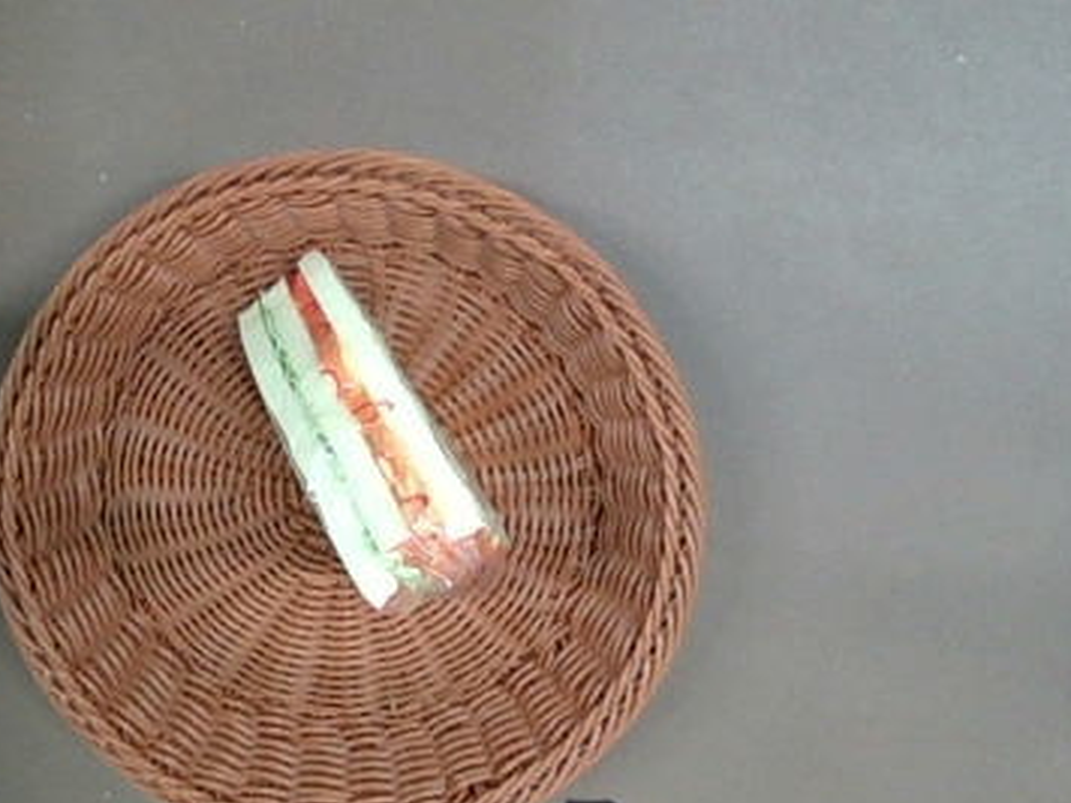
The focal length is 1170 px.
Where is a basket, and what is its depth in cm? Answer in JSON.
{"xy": [188, 618], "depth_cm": 52.8}
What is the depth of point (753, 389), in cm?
51.3
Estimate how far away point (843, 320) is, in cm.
50.7
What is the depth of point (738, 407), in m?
0.514
